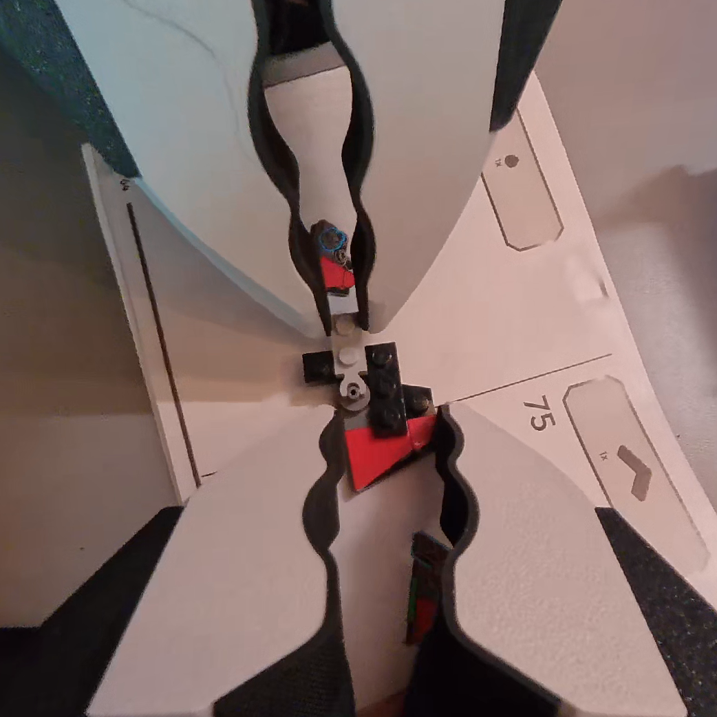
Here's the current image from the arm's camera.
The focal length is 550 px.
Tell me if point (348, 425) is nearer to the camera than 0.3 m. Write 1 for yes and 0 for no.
1

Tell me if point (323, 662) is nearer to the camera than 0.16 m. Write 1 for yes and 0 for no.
1

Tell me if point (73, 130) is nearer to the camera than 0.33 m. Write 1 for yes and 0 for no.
1

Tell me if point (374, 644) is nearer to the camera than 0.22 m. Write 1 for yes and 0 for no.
1

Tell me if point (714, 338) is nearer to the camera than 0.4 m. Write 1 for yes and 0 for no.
1

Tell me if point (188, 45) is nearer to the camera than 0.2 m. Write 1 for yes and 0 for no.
1

